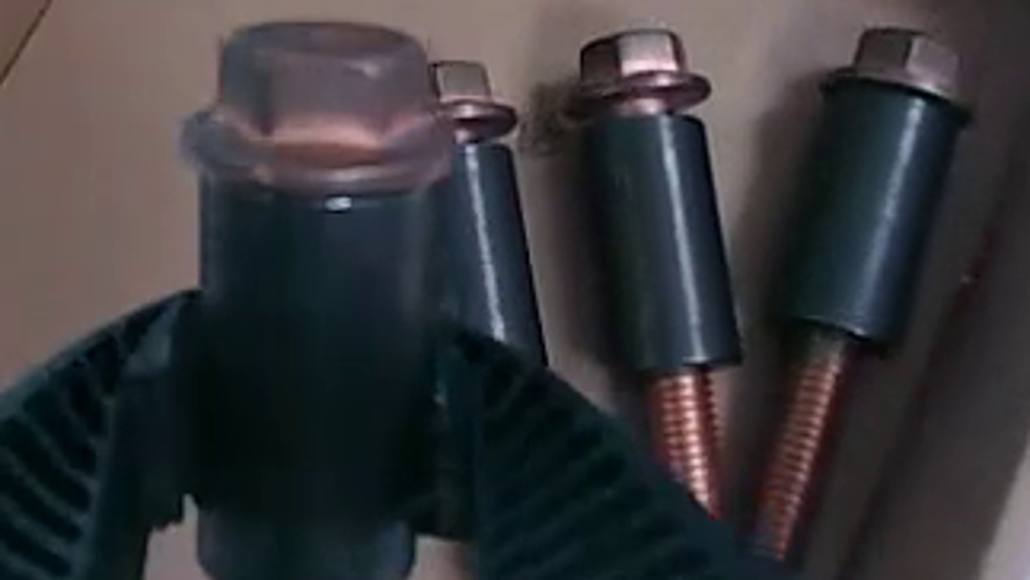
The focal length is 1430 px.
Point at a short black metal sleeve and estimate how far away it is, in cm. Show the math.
Pixel: (655, 208)
Edges: (638, 114), (682, 369)
Size in pixels = √((682 - 638)² + (369 - 114)²) = 259 px
Actual size ≈ 3.8 cm
Depth = focal length · actual size / size in pixels = 1430 · 3.8 / 259 = 21.0 cm
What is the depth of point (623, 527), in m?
0.099
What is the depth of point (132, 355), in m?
0.121
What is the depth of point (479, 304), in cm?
21.5
